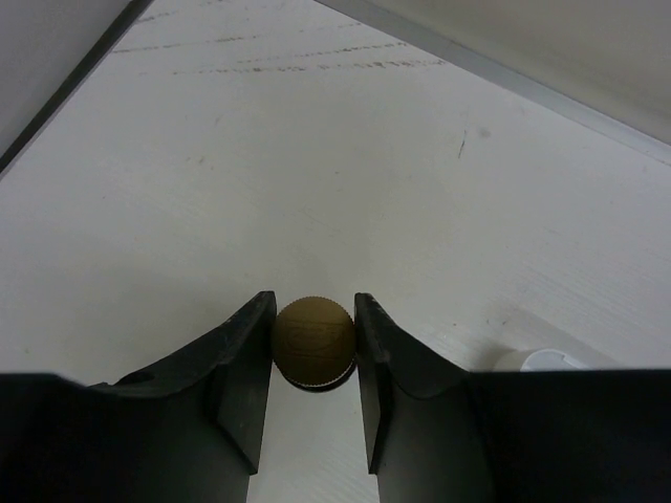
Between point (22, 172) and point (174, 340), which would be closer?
point (174, 340)

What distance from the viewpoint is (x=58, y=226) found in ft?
0.977

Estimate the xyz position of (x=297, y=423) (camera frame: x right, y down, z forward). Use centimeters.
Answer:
(-2.0, 10.7, 26.3)

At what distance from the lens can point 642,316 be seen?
0.280 meters

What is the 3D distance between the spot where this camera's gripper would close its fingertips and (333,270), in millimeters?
139

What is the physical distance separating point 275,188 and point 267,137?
0.043 m

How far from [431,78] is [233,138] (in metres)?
0.166

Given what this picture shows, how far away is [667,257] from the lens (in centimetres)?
29.1

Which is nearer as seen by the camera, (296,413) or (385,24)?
(296,413)

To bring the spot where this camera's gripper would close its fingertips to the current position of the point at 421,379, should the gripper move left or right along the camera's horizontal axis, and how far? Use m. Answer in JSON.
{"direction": "right", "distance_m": 0.021}

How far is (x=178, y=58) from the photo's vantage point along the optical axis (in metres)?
0.335

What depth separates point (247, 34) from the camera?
1.117 ft

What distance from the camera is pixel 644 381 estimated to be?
0.107 feet

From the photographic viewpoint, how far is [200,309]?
28.2 cm

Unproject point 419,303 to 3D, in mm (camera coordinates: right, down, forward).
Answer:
(64, 32, 282)

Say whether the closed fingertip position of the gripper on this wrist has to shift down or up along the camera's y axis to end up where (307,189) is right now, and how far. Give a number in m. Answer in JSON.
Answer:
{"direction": "up", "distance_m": 0.067}

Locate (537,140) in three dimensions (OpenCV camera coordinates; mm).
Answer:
(162, -90, 314)

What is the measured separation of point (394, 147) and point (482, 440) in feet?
0.985

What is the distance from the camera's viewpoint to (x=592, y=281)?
286mm

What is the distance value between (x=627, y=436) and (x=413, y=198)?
0.281 meters

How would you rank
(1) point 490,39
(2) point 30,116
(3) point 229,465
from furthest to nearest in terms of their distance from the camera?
(2) point 30,116 > (1) point 490,39 > (3) point 229,465

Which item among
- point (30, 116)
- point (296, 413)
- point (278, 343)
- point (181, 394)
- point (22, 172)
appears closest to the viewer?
point (181, 394)

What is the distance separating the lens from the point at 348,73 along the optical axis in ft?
1.082

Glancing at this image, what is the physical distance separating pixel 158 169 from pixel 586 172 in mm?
325

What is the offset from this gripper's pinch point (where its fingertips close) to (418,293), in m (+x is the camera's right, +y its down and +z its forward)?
(0.068, 0.009, 0.135)

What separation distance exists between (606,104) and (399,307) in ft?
0.782

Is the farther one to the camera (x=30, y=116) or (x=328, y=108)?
(x=30, y=116)
